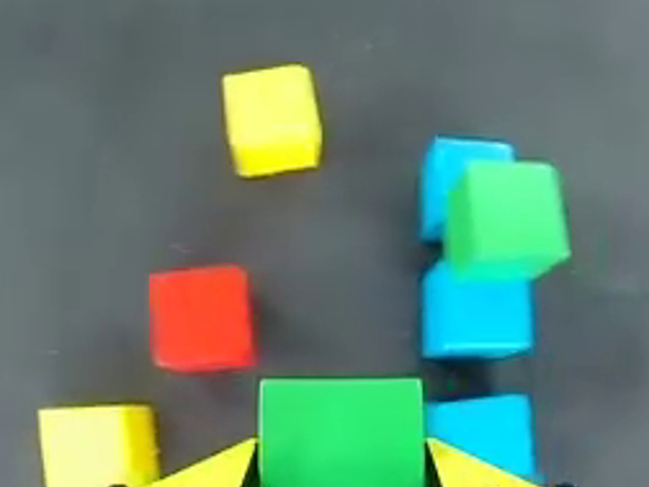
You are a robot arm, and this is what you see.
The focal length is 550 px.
Input: When the blue cube at 433,166 is moved to the yellow cube at 274,124, does it go right or left in the photo?
Output: left
Input: To be placed on the blue cube at 433,166, does the red cube at 199,305 have to go down or up in the frame?
Output: up
Input: Going by the photo, to move the red cube at 199,305 to where the blue cube at 433,166 is, would you go right or left?
Output: right
